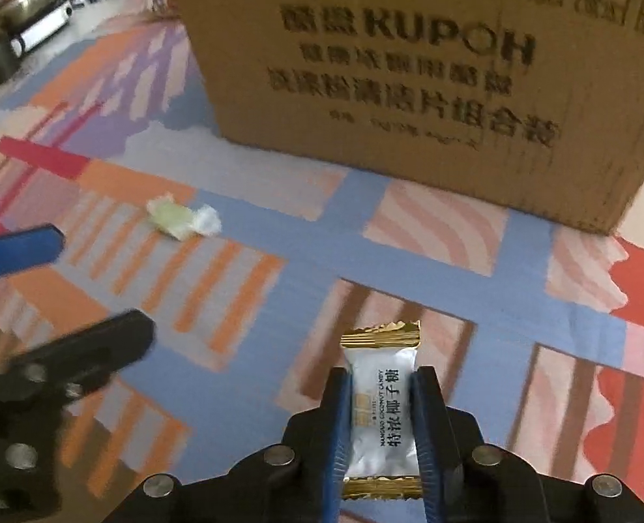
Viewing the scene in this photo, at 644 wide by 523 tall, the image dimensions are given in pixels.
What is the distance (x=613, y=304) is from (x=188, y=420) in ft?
0.63

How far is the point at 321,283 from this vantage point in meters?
0.18

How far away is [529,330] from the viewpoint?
0.15m

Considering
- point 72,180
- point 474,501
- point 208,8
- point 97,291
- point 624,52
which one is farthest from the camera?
point 72,180

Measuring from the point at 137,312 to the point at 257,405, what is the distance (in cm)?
5.9

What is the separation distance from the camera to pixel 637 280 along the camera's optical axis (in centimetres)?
14.7

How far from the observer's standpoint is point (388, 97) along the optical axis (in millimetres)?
163

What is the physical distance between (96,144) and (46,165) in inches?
2.40

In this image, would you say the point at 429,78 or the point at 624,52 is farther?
the point at 429,78

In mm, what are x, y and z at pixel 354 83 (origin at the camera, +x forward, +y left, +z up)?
(165, -12, 78)

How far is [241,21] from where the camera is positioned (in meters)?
0.16

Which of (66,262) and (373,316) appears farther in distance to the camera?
(66,262)

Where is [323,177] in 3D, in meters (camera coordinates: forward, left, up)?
(0.215, 0.000, 0.045)

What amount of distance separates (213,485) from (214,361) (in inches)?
3.78

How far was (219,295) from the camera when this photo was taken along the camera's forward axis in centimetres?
18.2

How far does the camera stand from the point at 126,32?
0.48 meters

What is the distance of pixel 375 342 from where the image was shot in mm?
124
